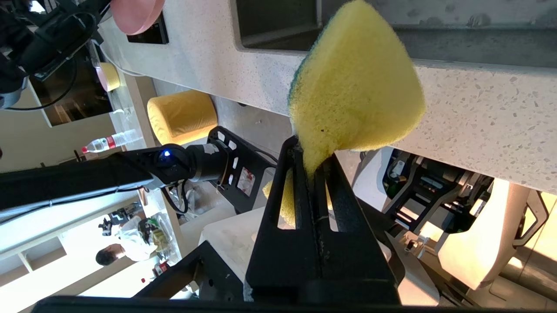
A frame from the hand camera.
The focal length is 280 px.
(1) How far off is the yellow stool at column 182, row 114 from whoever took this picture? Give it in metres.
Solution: The depth is 2.248 metres.
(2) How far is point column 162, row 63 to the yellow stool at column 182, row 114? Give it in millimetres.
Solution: The distance is about 1539 millimetres.
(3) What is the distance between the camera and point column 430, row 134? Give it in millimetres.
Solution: It's 300 millimetres away.
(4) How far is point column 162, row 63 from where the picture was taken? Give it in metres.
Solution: Close to 0.778 metres.
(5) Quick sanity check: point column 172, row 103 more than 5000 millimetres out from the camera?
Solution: no
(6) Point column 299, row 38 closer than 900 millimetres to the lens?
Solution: yes
